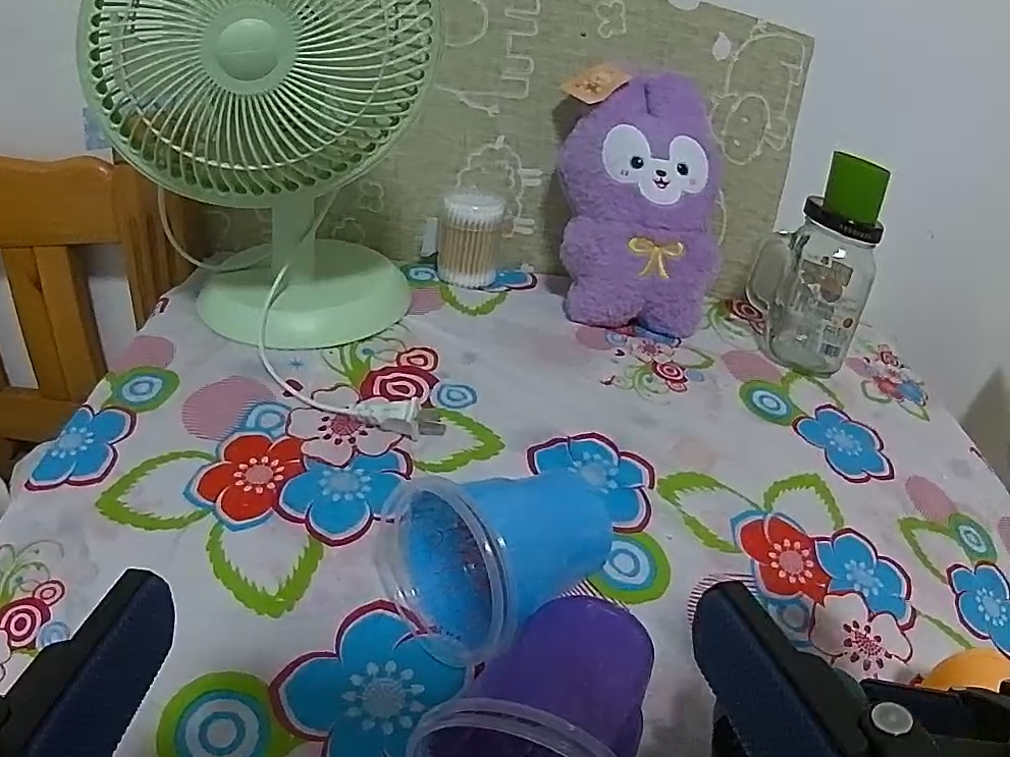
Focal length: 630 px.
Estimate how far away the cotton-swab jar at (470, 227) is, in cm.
55.9
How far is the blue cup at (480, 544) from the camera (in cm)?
28.1
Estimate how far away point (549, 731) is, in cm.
15.2
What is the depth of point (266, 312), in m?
0.441
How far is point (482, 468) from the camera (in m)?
0.353
